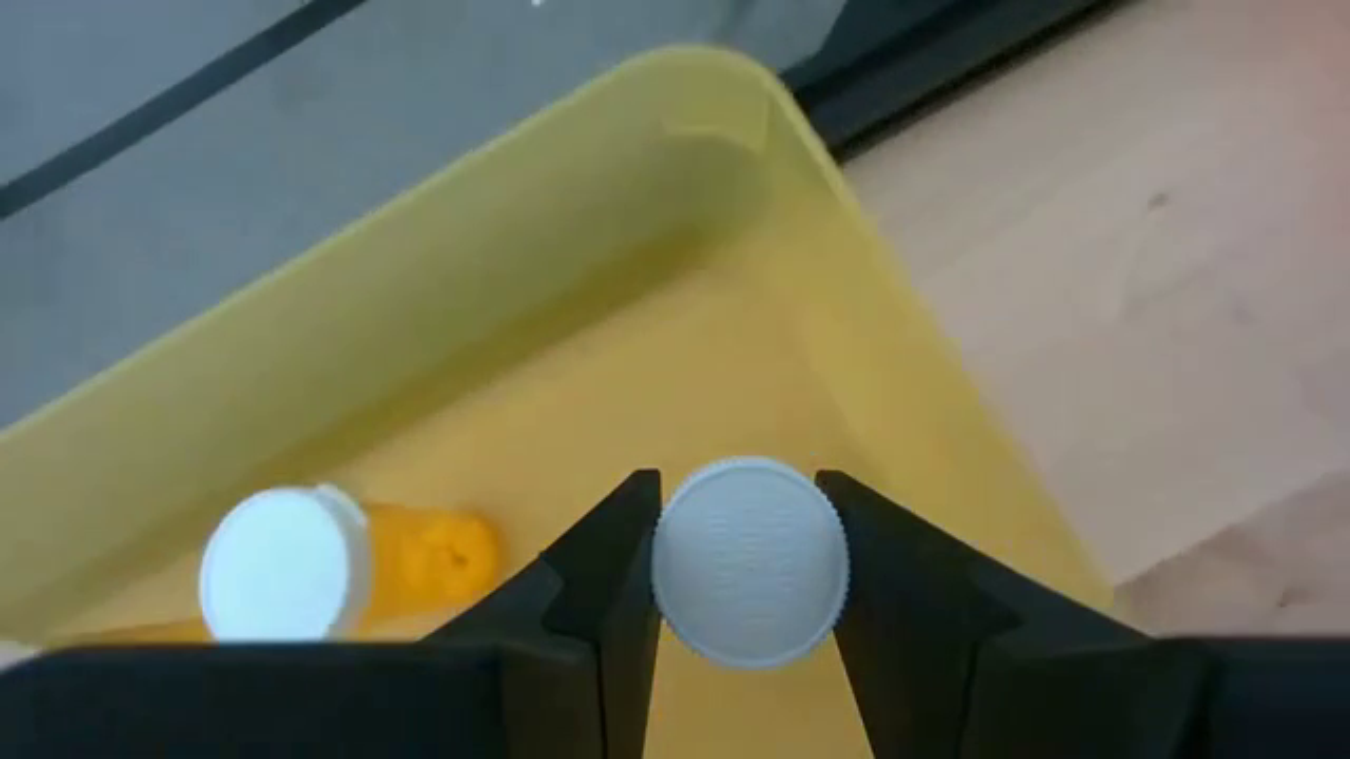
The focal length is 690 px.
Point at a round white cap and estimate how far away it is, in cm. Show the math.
Location: (751, 547)
Opposite edges: (749, 458), (749, 667)
Span in pixels = 667 - 458 = 209 px
Physical span: about 2.6 cm
Depth = focal length * physical span / span in pixels = 690 * 2.6 / 209 = 8.6 cm
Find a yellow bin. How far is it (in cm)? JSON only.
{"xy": [616, 306], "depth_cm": 16.4}
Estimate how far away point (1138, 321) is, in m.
0.146
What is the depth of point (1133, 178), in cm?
15.2
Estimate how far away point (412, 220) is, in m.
0.106
